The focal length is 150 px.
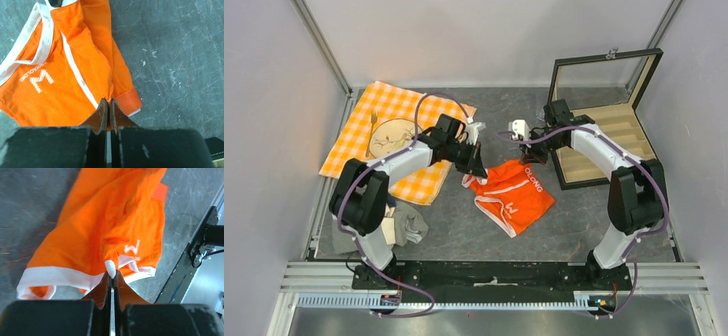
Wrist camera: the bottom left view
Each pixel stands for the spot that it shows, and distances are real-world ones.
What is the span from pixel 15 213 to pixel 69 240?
2.67 inches

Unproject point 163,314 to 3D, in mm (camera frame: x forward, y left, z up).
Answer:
(32, -11, -14)

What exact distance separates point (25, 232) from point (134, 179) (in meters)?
0.14

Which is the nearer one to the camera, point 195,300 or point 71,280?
point 71,280

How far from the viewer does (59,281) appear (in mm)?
149

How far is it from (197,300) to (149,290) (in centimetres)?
30.4

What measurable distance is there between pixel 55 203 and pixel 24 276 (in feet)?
0.31

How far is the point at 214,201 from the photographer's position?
1.568ft

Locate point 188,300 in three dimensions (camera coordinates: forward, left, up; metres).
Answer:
(0.475, -0.252, -0.158)

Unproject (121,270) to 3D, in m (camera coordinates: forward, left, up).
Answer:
(0.260, -0.017, -0.033)

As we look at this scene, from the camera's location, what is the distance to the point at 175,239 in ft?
1.21

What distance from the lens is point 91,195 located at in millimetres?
182

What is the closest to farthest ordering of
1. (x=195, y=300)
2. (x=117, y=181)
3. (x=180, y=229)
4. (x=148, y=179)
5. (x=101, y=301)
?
(x=101, y=301)
(x=148, y=179)
(x=117, y=181)
(x=180, y=229)
(x=195, y=300)

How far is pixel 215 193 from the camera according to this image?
0.47m

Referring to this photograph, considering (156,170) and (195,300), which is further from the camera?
(195,300)

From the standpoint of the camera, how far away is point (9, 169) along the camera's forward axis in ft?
0.50

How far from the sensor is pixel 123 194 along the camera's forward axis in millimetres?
173

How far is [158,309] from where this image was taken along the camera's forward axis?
32 mm

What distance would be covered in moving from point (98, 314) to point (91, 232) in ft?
0.43

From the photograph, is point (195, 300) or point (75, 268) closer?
point (75, 268)

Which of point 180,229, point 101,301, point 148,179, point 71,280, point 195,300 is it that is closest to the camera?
point 101,301

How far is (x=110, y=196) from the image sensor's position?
0.570 ft
